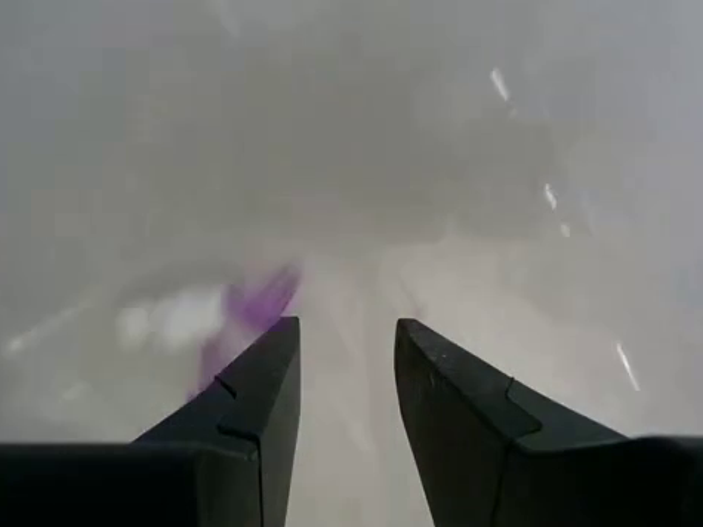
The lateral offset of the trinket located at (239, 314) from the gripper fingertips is 34 millimeters left.
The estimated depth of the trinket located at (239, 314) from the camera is 152 millimeters.
